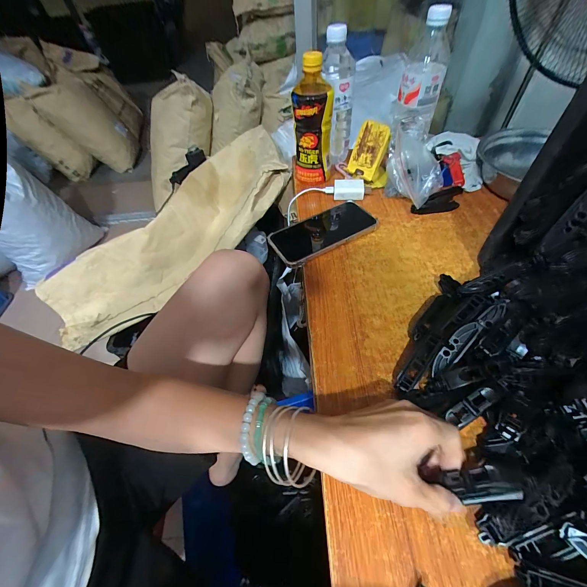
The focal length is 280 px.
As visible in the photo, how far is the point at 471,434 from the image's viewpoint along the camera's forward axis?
0.853ft

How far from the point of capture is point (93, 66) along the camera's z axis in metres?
1.884

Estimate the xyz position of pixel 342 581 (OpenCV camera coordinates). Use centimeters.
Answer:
(3.6, 21.5, 20.5)

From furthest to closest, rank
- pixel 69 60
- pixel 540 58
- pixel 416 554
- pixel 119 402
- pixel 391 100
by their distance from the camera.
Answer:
pixel 69 60 → pixel 540 58 → pixel 391 100 → pixel 119 402 → pixel 416 554

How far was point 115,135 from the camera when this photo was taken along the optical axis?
174.2cm

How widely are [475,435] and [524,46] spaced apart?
1.424 meters

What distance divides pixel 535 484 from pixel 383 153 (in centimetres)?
48.3

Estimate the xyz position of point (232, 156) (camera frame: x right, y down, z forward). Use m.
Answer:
(-0.167, -0.376, 0.756)

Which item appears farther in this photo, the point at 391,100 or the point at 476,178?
the point at 391,100

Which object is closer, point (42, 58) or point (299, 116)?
point (299, 116)

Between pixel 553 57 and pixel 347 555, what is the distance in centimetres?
159.0

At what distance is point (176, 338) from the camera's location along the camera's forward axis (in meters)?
0.362

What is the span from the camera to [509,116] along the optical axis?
3.846ft

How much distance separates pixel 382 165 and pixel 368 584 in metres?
0.605

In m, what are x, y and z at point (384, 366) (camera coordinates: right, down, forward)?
(0.102, 0.082, 0.308)

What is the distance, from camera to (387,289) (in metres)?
0.376

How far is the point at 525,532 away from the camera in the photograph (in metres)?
0.205

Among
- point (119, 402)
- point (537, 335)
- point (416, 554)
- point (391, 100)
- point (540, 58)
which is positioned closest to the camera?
point (416, 554)

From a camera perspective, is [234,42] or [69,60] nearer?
[234,42]

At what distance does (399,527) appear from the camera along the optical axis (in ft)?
0.731

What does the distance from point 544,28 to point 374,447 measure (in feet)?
4.891

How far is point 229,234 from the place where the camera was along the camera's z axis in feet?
2.291

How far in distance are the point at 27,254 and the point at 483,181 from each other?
1.578 m
